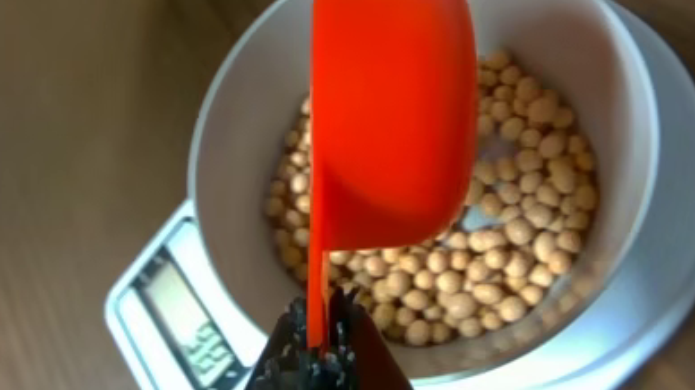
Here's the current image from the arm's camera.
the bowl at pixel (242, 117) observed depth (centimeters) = 17.9
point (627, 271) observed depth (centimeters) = 16.3
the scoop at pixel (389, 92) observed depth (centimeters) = 9.9
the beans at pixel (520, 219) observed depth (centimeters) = 16.4
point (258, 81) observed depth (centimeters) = 18.0
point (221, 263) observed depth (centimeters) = 15.6
